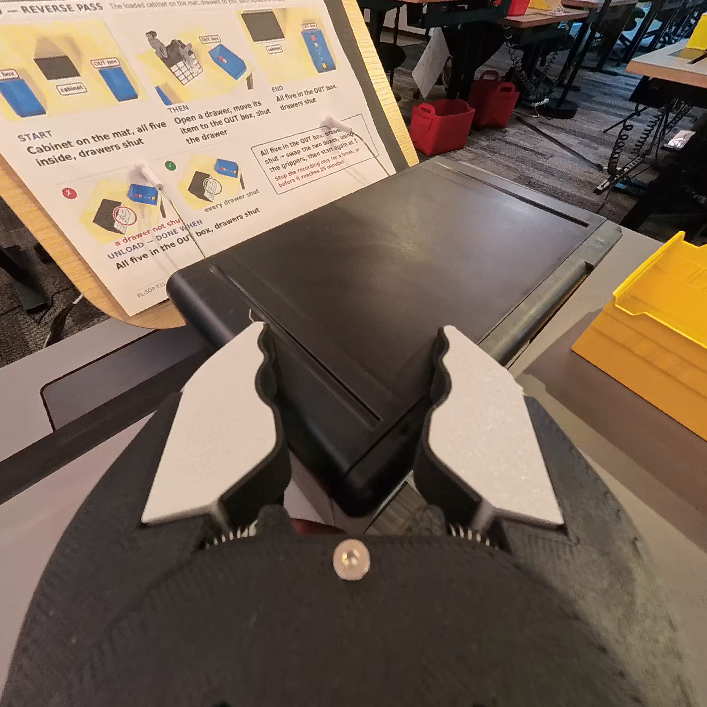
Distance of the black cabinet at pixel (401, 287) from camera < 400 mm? Yes.
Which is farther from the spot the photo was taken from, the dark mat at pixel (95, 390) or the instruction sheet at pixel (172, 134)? The dark mat.
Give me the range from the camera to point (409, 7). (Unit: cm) 169.8 cm.
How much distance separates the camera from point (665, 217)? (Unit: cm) 194.4 cm.
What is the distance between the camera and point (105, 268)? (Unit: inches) 7.6 in.
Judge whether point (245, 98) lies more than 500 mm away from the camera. No.
